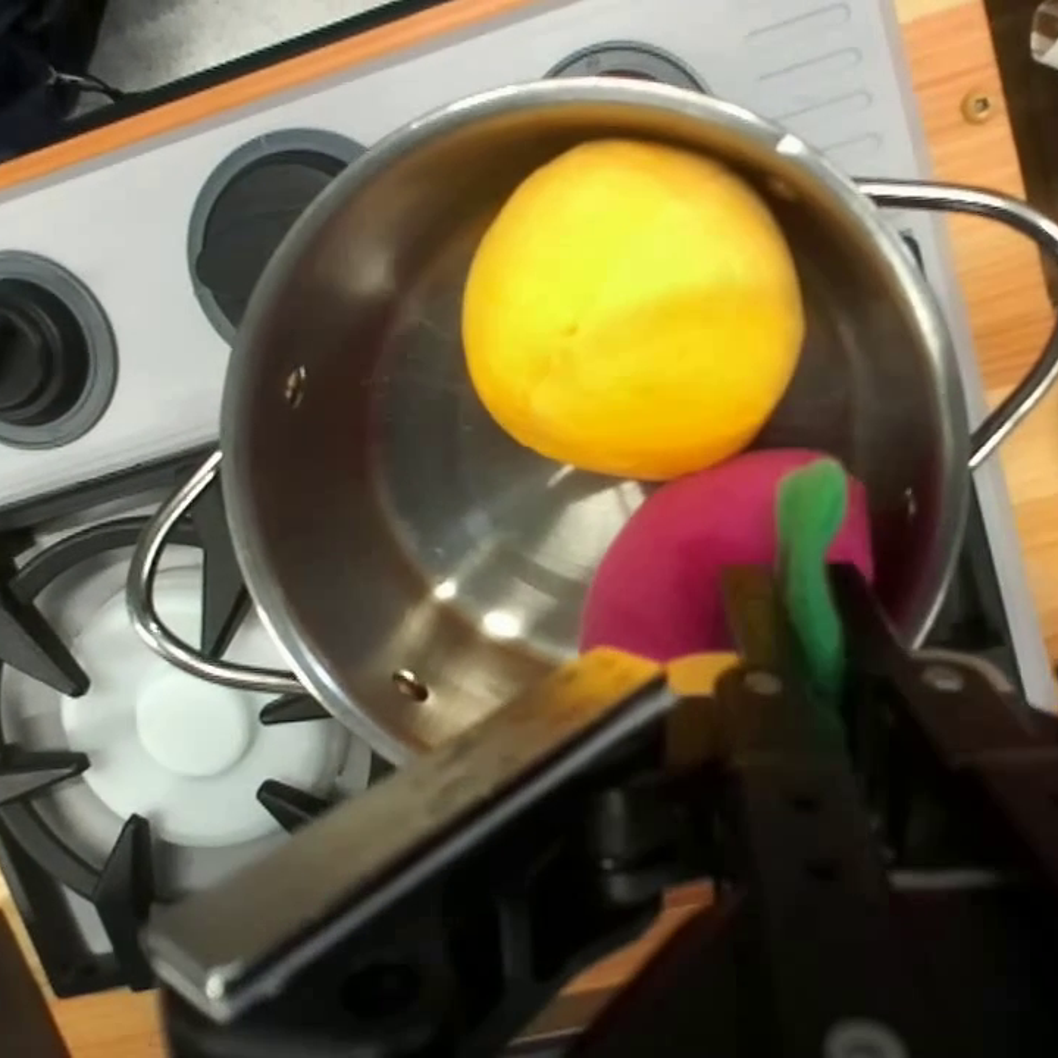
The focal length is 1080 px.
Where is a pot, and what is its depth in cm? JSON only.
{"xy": [425, 538], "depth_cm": 23.4}
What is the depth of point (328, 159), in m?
0.244
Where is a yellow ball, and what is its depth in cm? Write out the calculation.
Pixel: (634, 325)
Edges: (472, 269), (798, 350)
Apparent size = √((798 - 472)² + (350 - 269)²) = 336 px
Physical size ≈ 5.7 cm
Depth = focal length × physical size / apparent size = 1080 × 5.7 / 336 = 18.3 cm
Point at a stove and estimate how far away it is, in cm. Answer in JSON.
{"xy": [6, 335], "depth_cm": 25.4}
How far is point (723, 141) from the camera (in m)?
0.167
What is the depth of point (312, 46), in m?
0.257
